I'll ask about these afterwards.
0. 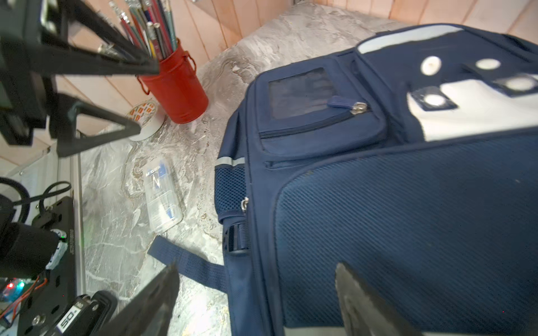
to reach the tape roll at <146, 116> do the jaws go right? no
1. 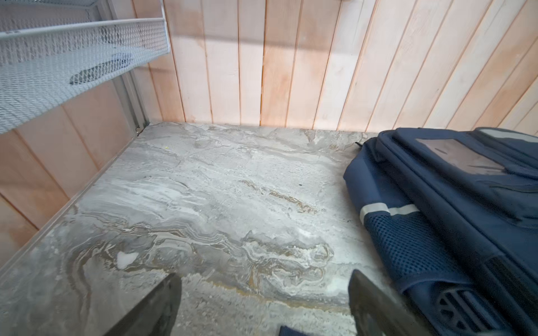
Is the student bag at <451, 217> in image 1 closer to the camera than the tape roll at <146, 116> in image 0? yes
